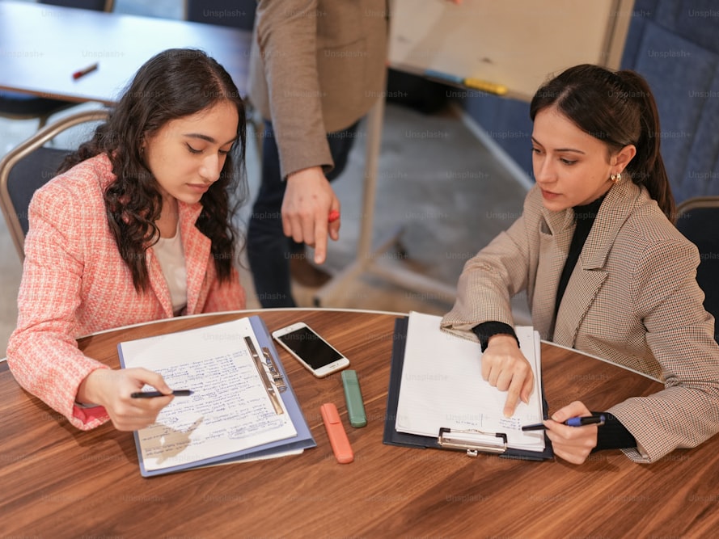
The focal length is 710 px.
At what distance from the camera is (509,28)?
7.26 ft

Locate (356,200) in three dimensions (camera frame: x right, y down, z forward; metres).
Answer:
(-0.02, -0.33, 3.38)

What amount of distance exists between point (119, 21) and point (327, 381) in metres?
2.10

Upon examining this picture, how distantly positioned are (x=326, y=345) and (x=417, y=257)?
1.80m

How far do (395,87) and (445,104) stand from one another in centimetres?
36

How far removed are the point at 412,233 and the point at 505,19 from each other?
116 centimetres

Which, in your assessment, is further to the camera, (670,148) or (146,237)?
(670,148)

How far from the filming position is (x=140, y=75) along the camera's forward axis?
1.31 metres

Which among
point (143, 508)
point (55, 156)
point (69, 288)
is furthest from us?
point (55, 156)

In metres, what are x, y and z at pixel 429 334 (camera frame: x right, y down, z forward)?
(0.12, 0.12, 1.29)

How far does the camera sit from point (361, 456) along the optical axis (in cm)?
104

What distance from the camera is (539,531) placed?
0.95 m

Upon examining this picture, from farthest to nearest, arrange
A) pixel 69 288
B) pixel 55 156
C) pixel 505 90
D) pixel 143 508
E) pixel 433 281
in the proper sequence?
pixel 433 281 > pixel 505 90 > pixel 55 156 > pixel 69 288 > pixel 143 508

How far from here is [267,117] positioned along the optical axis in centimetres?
195

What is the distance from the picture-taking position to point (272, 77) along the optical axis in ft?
5.44

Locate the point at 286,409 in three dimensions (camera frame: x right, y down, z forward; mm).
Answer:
(-113, 216, 1103)

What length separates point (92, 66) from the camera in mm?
2297

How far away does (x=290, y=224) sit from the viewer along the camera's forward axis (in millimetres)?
1497

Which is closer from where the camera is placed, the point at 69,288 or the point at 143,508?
the point at 143,508

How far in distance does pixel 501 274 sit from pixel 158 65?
0.76 m

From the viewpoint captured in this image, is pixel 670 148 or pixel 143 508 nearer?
pixel 143 508

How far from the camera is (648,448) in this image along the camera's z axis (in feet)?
3.47

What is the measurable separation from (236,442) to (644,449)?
600mm
